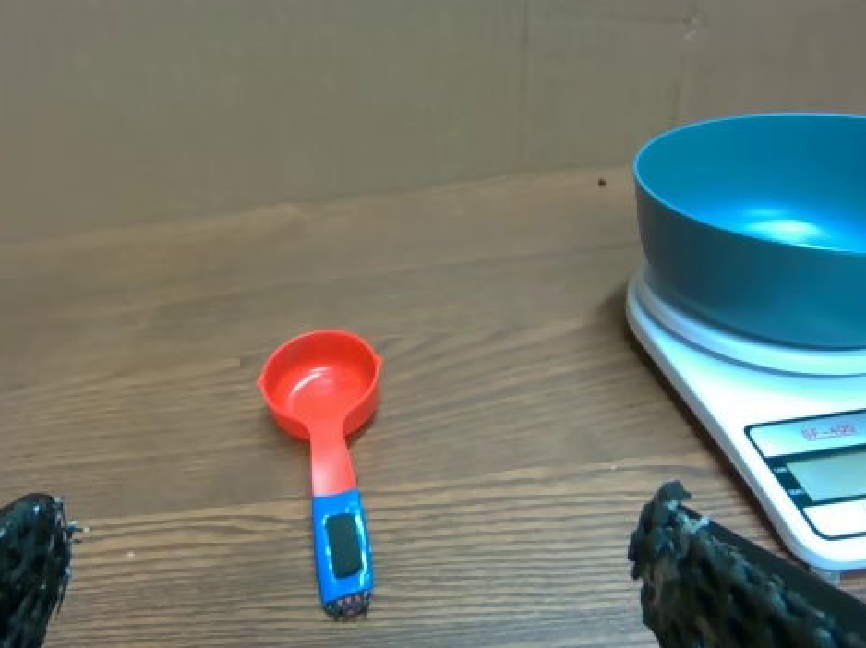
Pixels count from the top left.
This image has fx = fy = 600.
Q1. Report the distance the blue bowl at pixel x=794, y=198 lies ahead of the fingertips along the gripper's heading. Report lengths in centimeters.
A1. 28.3 cm

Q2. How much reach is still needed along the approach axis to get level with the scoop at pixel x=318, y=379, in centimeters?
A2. 21.9 cm

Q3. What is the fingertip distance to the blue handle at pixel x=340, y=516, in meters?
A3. 0.171 m

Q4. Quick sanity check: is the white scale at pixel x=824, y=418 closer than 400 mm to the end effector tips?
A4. yes

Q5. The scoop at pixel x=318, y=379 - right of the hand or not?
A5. no

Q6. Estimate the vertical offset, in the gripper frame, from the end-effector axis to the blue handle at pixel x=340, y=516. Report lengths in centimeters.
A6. down: 11.8 cm

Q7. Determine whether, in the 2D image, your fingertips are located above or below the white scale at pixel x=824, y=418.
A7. below

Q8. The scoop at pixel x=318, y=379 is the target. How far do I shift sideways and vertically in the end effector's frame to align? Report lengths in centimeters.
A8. left: 2.4 cm, down: 10.9 cm

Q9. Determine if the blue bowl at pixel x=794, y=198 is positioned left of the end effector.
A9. no

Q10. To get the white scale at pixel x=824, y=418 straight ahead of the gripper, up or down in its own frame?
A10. down

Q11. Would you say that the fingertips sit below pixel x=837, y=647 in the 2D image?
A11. no

